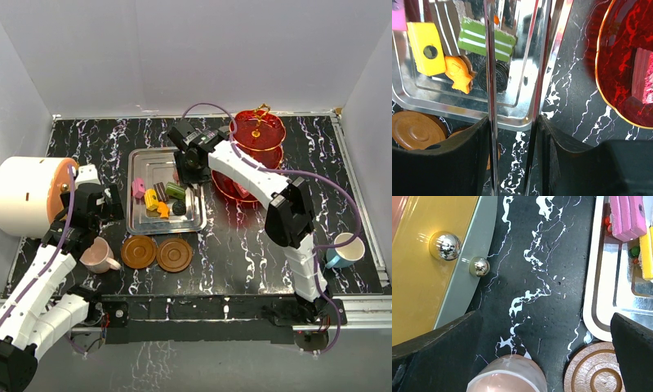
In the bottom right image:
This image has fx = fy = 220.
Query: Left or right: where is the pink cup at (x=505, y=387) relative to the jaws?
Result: Left
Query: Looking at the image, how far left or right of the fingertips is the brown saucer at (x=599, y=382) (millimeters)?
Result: 68 millimeters to the right
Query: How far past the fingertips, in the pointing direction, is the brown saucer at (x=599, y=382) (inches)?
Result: Approximately 0.3 inches
